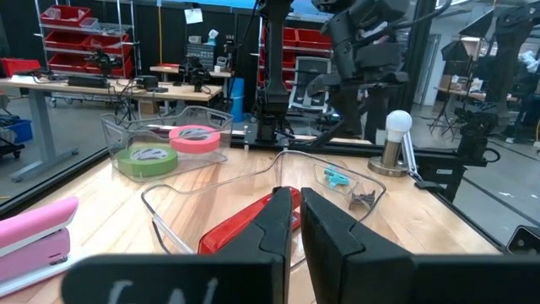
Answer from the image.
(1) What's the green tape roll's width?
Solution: Maybe 6.7 cm.
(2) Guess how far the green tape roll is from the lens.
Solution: Its depth is about 55.7 cm.
